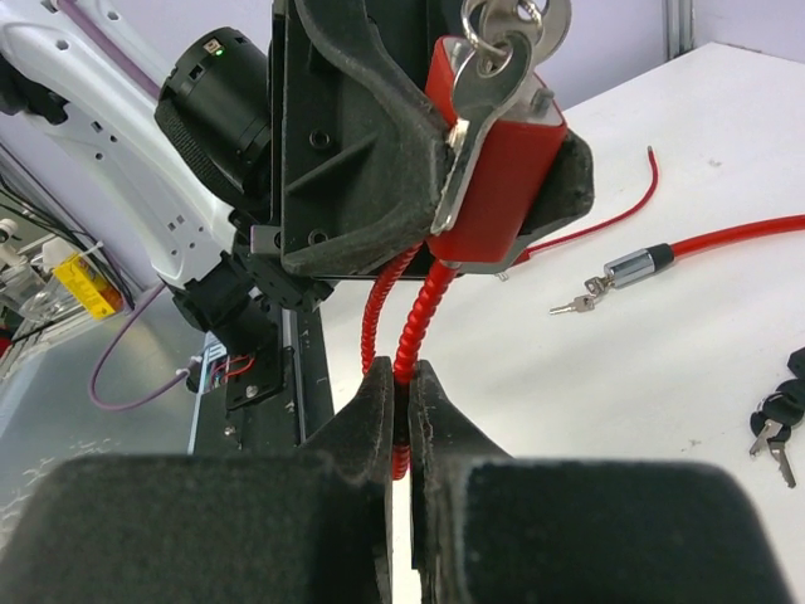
[request] Tell me the sideways distance I'd have to cover to line up with the red lock at x=505, y=176.
[reply] right 1.7 cm
[request] The key at x=486, y=68, left of the hand or right of it?
[reply] right
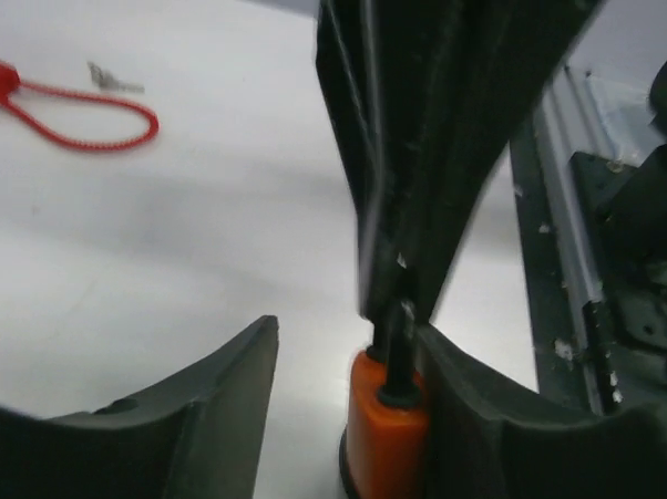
[request] Tell me the sideways distance I'd have to cover to line up with the orange lock at x=383, y=445.
[reply] right 1.1 cm
